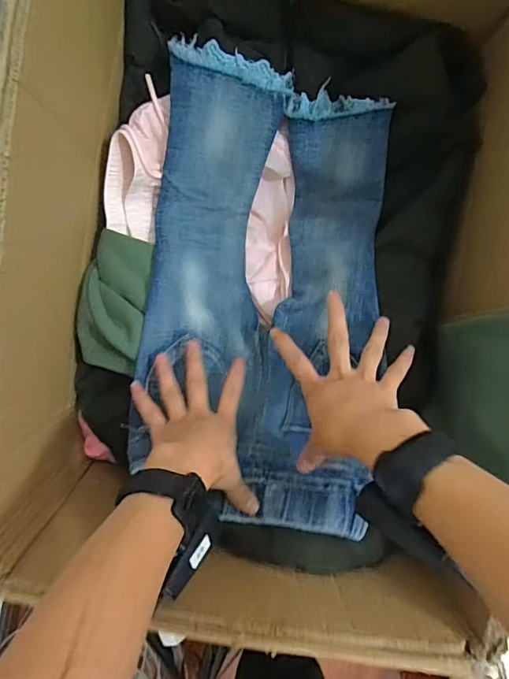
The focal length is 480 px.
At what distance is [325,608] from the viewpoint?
40.7cm

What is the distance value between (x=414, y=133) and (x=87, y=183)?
1.236 feet

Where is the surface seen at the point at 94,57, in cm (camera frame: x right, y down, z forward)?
(-15.7, -27.7, 47.4)

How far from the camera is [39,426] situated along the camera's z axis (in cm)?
45.9

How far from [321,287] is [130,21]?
36.0cm

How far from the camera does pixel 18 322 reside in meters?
0.41

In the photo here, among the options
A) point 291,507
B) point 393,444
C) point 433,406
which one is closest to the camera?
point 393,444

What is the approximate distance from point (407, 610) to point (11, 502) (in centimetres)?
35.0

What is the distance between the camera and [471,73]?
0.52 meters

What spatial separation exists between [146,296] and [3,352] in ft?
0.59

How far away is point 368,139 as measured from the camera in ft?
1.86

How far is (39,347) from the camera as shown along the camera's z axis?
18.10 inches

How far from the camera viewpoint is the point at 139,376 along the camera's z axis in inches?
19.66

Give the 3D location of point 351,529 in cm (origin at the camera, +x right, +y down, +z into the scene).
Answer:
(8.7, 17.1, 43.3)

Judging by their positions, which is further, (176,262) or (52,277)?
(176,262)

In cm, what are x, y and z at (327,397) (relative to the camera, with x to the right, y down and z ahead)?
(6.0, 4.7, 39.5)

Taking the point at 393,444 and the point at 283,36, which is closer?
the point at 393,444

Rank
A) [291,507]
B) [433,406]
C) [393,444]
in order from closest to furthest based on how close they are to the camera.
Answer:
1. [393,444]
2. [291,507]
3. [433,406]

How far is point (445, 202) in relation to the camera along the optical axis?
0.56 meters

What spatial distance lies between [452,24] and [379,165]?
153mm

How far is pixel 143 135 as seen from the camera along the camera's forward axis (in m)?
0.54

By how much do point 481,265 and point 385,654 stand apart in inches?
15.14
